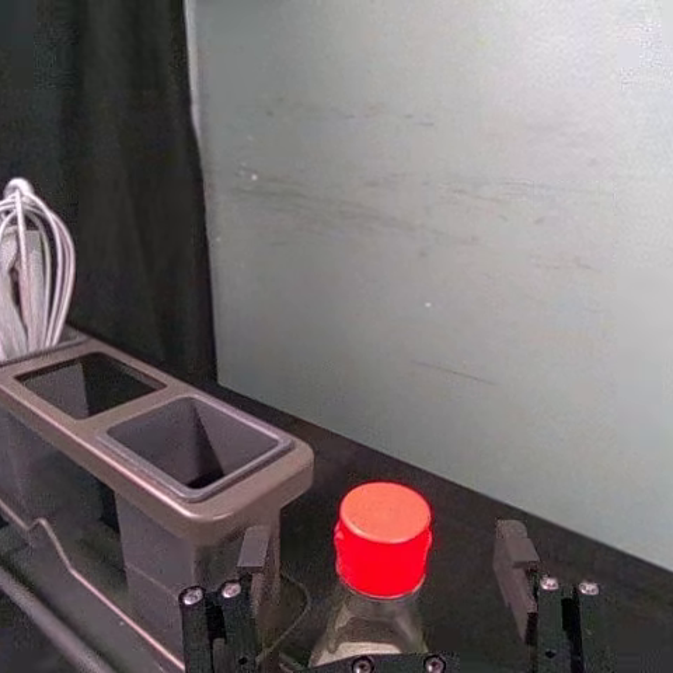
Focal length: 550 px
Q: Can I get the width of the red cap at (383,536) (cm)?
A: Somewhere near 3.1 cm.
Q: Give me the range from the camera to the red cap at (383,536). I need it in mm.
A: The camera is 170 mm from the red cap at (383,536).
